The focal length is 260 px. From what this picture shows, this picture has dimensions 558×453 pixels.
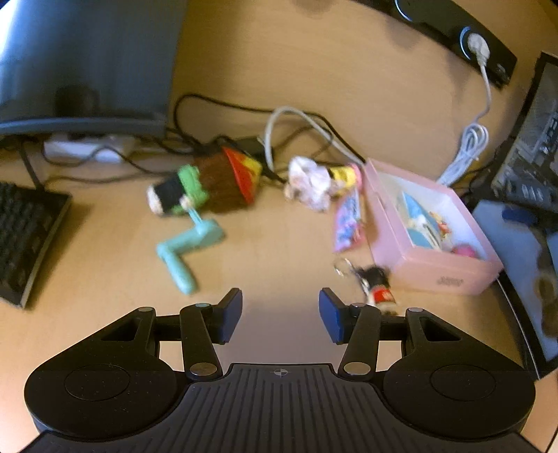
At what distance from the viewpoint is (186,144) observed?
1.221ft

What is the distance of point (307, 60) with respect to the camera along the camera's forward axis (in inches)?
12.36

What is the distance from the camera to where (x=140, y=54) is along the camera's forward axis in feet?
0.591

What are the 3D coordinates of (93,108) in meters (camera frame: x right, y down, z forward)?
(-0.198, -0.128, 0.201)

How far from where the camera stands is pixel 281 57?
1.018 feet

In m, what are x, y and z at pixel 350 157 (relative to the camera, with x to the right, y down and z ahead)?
(0.114, -0.117, 0.405)

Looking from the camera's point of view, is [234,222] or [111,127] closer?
[111,127]

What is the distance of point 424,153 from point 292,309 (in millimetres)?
384

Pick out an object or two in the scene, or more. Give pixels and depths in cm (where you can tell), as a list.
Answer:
- crumpled wrapper (309, 183): 32.6 cm
- pink box (443, 275): 27.2 cm
- knitted doll (209, 185): 26.7 cm
- keyboard (21, 237)
- monitor (80, 59)
- pink sachet (347, 223): 31.4 cm

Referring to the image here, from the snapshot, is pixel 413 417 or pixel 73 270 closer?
pixel 413 417

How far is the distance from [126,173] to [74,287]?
0.190 meters

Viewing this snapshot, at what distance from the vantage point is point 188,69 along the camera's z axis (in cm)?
30.8

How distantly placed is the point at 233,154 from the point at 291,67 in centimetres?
16.8

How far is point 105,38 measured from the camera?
6.32 inches

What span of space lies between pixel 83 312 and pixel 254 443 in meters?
0.211

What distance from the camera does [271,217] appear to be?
0.319 m

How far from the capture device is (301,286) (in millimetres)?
252

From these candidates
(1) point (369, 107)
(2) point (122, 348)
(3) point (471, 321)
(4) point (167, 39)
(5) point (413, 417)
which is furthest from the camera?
(1) point (369, 107)
